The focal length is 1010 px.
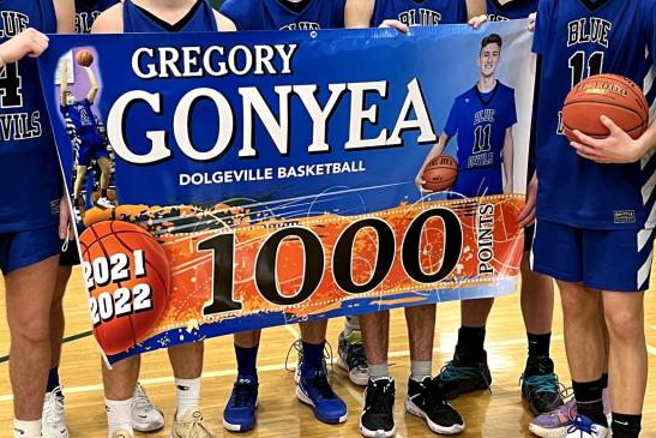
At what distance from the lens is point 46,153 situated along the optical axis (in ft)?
9.45

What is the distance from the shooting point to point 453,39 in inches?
132

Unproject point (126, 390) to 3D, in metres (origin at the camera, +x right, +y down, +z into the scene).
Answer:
(-0.63, 0.54, 3.15)

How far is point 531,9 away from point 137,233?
64.4 inches

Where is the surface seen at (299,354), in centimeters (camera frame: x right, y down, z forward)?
(-12, 54, 405)

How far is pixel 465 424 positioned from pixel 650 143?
1319mm

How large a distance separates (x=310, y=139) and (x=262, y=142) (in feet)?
0.54

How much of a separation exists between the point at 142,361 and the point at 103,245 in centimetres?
156

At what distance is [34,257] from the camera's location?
2.91 m

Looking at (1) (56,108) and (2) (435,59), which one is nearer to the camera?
(1) (56,108)

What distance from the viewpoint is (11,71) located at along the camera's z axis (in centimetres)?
277

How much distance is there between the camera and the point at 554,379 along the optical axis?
3843mm

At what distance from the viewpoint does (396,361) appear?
14.3 feet

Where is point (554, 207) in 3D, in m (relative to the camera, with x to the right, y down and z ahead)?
(0.70, -0.04, 3.15)

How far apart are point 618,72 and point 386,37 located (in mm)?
735

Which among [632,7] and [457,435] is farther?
[457,435]

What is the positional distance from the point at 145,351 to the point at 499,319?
2347 millimetres

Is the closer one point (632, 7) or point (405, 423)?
point (632, 7)

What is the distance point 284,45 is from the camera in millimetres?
3160

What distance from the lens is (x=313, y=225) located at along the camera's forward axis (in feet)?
10.8

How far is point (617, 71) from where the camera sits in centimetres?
304
